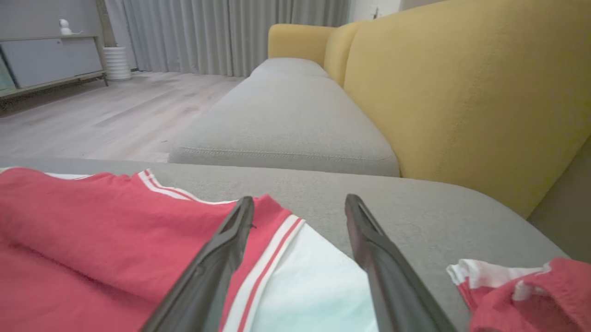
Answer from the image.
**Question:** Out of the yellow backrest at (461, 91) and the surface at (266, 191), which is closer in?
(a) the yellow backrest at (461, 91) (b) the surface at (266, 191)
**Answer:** b

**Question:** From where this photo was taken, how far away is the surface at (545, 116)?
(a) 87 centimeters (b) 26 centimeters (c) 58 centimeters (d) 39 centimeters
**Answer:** d

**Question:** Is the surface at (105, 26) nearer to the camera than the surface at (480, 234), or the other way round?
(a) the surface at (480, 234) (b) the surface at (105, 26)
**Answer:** a

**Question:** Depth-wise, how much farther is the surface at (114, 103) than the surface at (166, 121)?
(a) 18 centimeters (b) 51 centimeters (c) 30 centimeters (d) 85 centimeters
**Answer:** c

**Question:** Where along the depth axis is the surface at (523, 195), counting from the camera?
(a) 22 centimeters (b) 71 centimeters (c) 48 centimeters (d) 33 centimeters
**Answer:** c

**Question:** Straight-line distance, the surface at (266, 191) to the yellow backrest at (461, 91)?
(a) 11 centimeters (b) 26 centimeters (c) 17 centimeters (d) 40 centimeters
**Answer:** d

